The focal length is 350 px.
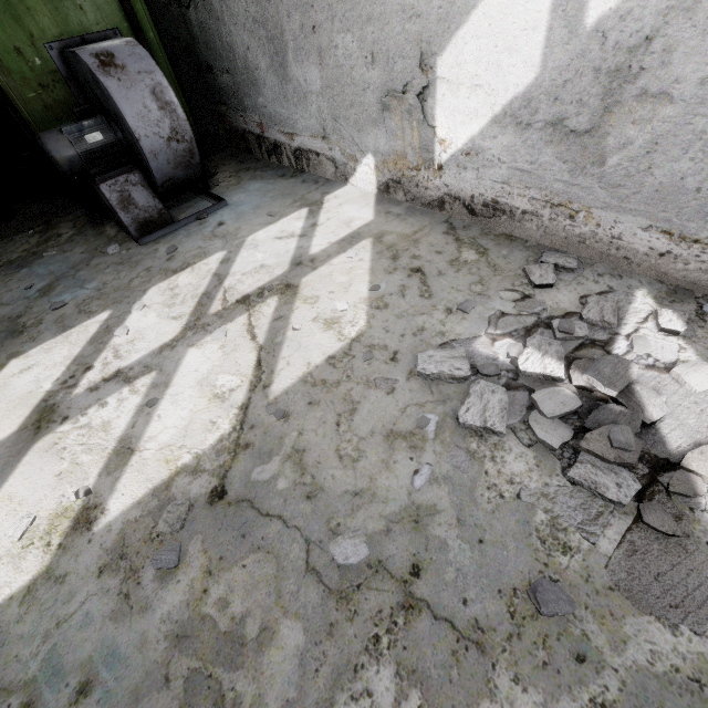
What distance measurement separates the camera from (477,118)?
3.27 meters

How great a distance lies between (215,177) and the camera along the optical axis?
6.21m

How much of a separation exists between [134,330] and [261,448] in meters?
2.10

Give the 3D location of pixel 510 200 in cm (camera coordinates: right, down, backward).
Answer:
(154, -151, -348)

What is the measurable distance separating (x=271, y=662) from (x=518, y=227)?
3.90 m

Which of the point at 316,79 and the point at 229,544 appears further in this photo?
the point at 316,79

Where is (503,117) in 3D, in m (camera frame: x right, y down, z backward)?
(1.31, -2.06, -3.09)

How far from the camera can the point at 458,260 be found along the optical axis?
11.5 ft

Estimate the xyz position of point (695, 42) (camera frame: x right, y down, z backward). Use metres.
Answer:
(2.01, -1.83, -2.08)

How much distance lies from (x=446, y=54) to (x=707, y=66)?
1.91 m

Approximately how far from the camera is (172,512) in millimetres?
2131

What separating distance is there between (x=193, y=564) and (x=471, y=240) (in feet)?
11.9

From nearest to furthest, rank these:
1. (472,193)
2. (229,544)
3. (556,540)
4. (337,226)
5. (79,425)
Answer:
(556,540), (229,544), (79,425), (472,193), (337,226)

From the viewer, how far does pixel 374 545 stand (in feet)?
6.19

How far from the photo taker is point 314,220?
14.9 feet

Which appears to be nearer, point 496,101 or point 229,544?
point 229,544

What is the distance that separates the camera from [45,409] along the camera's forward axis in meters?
2.94

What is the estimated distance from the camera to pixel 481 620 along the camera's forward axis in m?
1.62

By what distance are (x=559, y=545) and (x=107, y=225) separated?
6.73 m

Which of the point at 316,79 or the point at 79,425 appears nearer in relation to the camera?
the point at 79,425

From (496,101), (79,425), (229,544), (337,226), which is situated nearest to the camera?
(229,544)

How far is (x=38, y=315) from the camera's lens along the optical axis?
3.95 m

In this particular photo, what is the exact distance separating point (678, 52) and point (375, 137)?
285 centimetres
